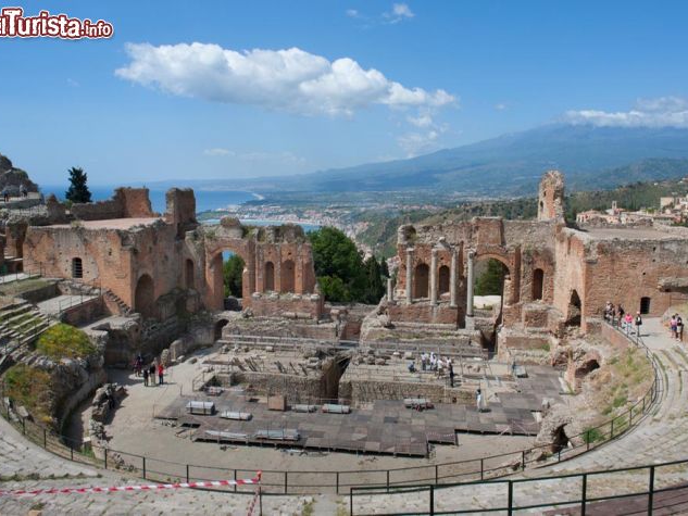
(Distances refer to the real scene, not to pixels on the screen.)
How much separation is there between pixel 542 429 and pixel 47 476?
1496 cm

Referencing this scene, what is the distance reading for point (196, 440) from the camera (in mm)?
21461

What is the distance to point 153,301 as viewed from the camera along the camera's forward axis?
3405 centimetres

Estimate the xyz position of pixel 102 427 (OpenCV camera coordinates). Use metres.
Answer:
(-8.76, 6.16, 22.30)

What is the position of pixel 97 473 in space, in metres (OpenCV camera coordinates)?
(-6.14, 5.36, 15.28)

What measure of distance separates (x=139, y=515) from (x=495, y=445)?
41.3 ft

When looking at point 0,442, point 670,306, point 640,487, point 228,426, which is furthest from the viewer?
point 670,306

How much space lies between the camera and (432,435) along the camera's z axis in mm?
21498

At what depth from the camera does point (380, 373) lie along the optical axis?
26913 mm

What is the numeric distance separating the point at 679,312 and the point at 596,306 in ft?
10.6

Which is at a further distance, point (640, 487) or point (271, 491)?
point (271, 491)

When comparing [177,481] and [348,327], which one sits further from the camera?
[348,327]

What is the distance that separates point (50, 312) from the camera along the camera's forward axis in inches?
1109

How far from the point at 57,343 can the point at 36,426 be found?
22.6 ft

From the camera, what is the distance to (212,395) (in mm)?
25444

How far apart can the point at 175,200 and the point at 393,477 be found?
2369 centimetres

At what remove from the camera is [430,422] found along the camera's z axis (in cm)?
2267

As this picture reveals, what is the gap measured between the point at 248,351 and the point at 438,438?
1270cm

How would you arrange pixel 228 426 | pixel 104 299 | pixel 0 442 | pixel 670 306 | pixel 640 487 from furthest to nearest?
pixel 104 299, pixel 670 306, pixel 228 426, pixel 0 442, pixel 640 487

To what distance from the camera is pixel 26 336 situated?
24974 mm

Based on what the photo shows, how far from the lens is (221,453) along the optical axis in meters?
20.5

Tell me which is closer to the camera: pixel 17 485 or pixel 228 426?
pixel 17 485

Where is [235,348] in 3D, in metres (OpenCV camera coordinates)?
(-5.51, 4.58, 31.18)
